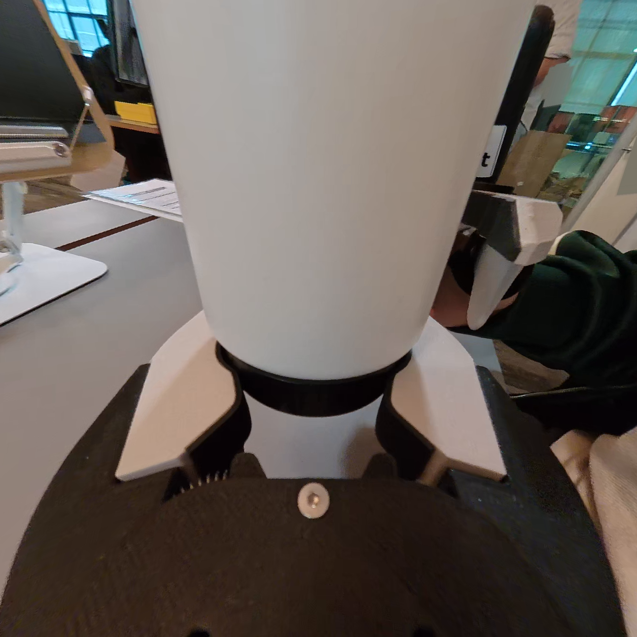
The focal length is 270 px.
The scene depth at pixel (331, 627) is 3.7 cm.
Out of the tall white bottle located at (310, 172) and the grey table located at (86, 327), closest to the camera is the tall white bottle.
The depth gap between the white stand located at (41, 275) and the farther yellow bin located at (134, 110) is 160.8 cm.
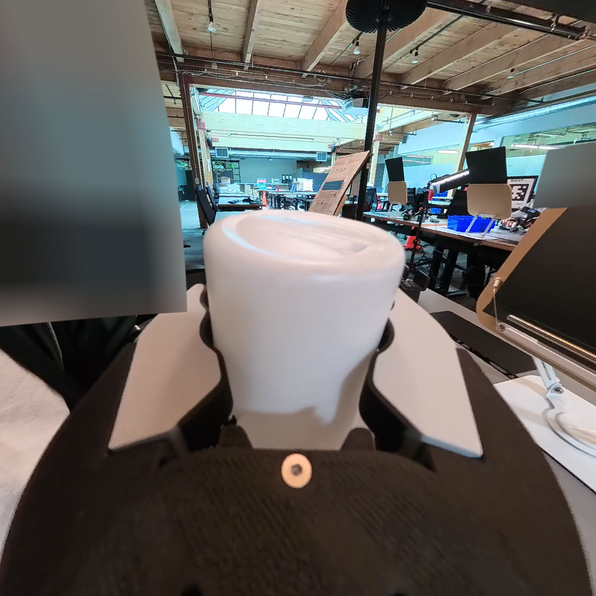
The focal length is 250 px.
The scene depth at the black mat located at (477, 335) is 61.4 cm.
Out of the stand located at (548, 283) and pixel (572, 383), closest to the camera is the stand located at (548, 283).
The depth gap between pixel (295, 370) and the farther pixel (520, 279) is 29.5 cm.
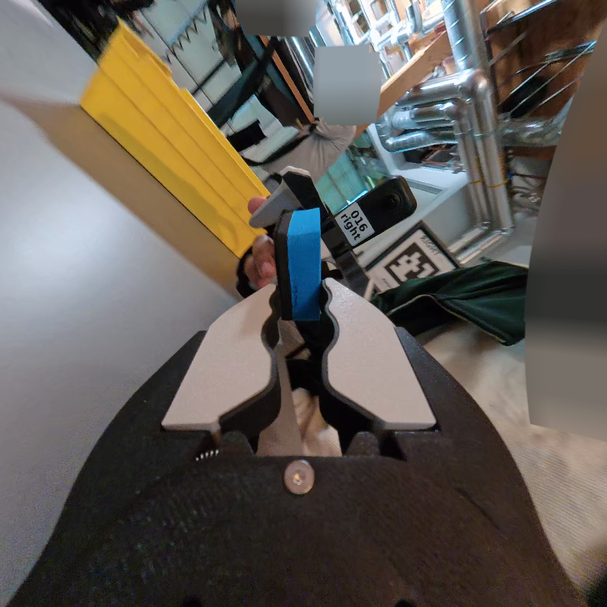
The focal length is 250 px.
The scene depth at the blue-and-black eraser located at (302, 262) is 12.2 cm.
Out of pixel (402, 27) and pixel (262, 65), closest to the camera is pixel (262, 65).
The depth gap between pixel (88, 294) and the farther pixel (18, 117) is 4.8 cm.
